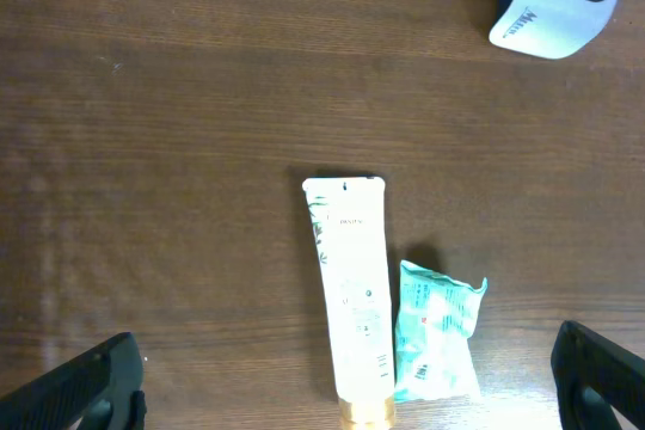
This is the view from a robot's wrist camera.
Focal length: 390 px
Quick one, camera's view: which side of the package at pixel (438, 299) is closer to the gripper, right or left?
=> left
Suppose the image is mirrored top-to-bottom; is the tube at pixel (345, 198) then positioned higher in it than the package at pixel (438, 299)?
=> no
